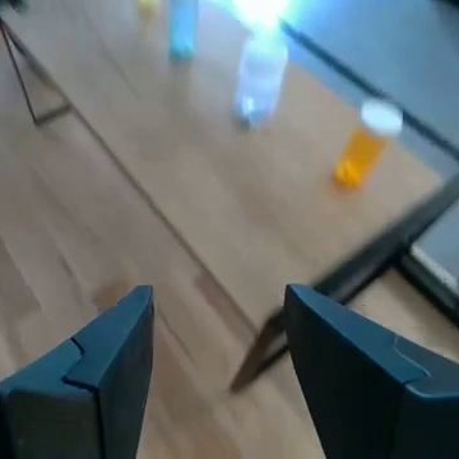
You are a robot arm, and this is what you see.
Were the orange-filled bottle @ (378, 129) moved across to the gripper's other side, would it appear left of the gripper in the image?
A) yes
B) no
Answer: A) yes
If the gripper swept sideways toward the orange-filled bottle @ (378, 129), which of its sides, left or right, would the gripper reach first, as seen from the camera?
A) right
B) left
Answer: B) left
